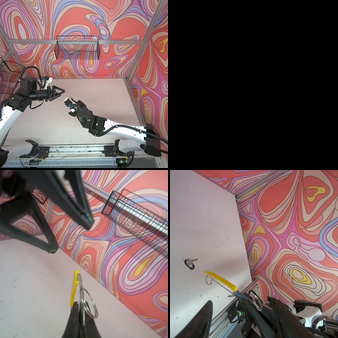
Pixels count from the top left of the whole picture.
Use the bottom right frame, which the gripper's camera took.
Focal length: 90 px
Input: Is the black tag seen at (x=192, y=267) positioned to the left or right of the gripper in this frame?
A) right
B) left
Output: B
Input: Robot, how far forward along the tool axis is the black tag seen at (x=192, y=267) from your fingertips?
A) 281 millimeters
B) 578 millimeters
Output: A
